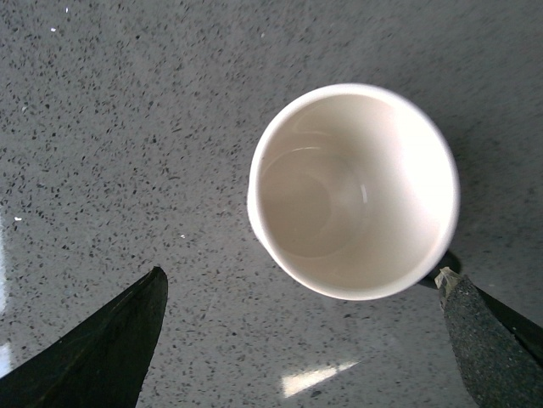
Work out how far left or right the mug is from the claw.
[A] right 4.7 cm
[B] left 4.7 cm
A

how far till the fingertips are even with the mug
[A] 12.6 cm
[B] 8.5 cm
A

